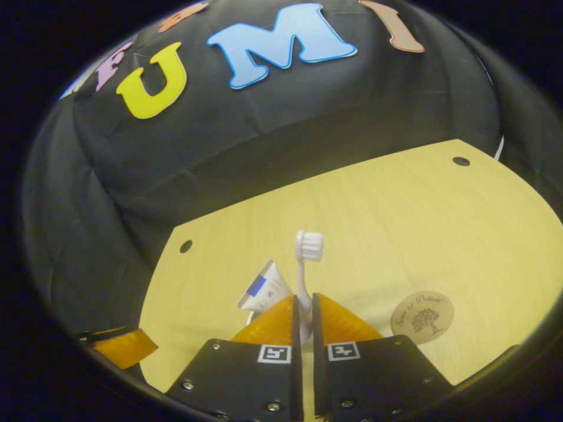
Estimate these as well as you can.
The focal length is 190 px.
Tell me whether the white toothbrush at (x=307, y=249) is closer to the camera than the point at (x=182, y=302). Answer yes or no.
Yes
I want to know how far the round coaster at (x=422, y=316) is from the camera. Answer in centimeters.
16.3
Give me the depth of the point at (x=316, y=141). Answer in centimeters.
52.7
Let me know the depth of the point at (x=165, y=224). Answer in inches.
30.2
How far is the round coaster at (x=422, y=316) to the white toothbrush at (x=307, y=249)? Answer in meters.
0.211
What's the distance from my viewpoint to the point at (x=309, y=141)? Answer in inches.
20.8
